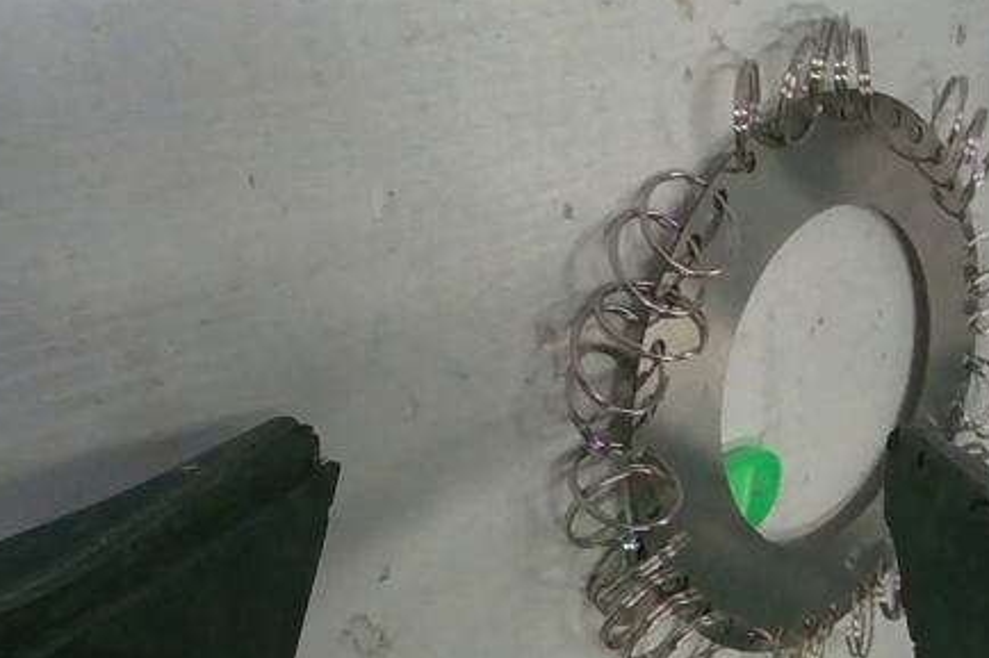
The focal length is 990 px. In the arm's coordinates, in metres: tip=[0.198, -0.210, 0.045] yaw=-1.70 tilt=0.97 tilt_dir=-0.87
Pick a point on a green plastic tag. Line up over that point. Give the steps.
Green plastic tag: pixel (748, 483)
Going straight down, the gripper lands at: (460, 389)
Offset right in the picture ≈ 0.080 m
Offset up in the picture ≈ -0.039 m
Picture right, in the arm's axes = (cos(yaw), sin(yaw)) = (cos(-1.70), sin(-1.70)) = (-0.129, -0.992)
Picture up, in the arm's axes = (-sin(yaw), cos(yaw)) = (0.992, -0.129)
Move = offset right × picture right + offset up × picture up = 0.080 × (-0.129, -0.992) + (-0.039) × (0.992, -0.129) = (-0.049, -0.074) m
Target = tip + move = (0.198, -0.210) + (-0.049, -0.074) = (0.149, -0.284) m
Length of the move = √((-0.049)² + (-0.074)²) = 0.089 m
Lined up to begin with (within 0.02 m)? 0.089 ≥ 0.02, so no
